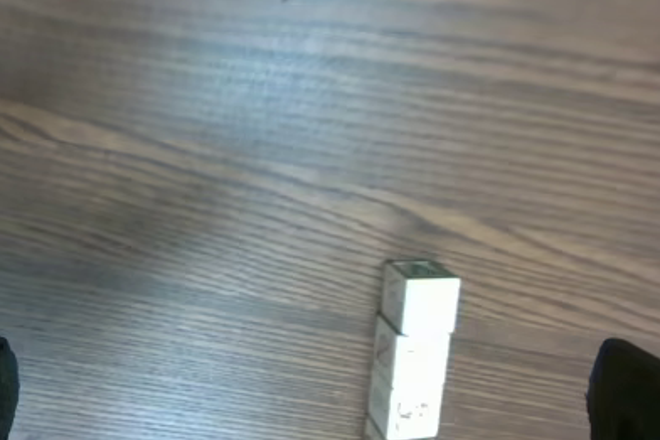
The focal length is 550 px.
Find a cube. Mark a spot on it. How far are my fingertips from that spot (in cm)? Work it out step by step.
Where the fingertips would meet: pixel (290, 368), depth ≈ 9.5 cm
Cube: pixel (411, 356), depth ≈ 28.4 cm
Forward = object depth - fingertip depth = 28.4 - 9.5 = 18.9 cm
Right of the fingertips ≈ 6.1 cm
Down from the fingertips ≈ 6.1 cm
Straight-line distance = √(forward² + right² + down²) = √(18.9² + 6.1² + 6.1²) = 20.8 cm
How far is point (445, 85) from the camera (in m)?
0.29
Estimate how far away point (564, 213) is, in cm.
32.8
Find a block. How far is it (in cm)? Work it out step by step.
Position in the image: (421, 289)
Edges: (383, 296), (459, 299)
Size in pixels = √((459 - 383)² + (299 - 296)²) = 76 px
Real size ≈ 3.9 cm
Distance = focal length · real size / size in pixels = 550 · 3.9 / 76 = 28.2 cm
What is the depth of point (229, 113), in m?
0.27
